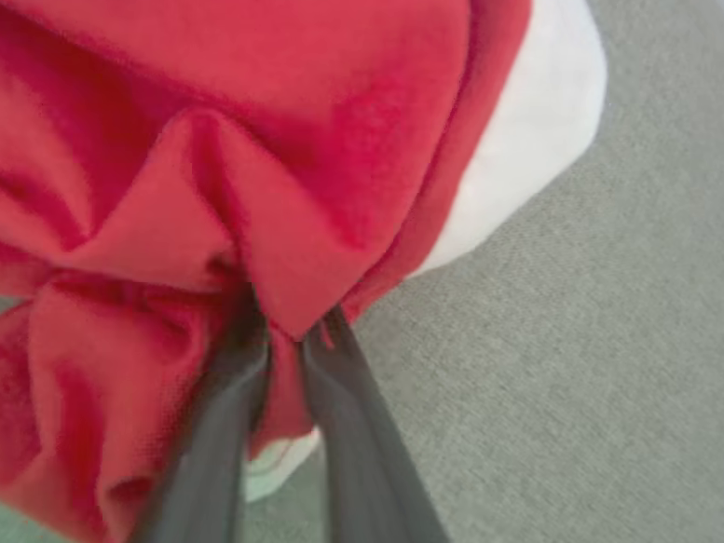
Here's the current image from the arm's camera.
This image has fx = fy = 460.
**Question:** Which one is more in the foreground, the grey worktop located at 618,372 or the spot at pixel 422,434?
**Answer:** The spot at pixel 422,434

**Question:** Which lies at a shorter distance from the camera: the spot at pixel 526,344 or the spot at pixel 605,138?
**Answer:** The spot at pixel 526,344

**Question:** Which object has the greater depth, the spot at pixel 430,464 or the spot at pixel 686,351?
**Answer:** The spot at pixel 686,351

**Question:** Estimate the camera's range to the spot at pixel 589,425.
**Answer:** 5.9 in

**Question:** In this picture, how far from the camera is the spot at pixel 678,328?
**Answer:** 6.9 in

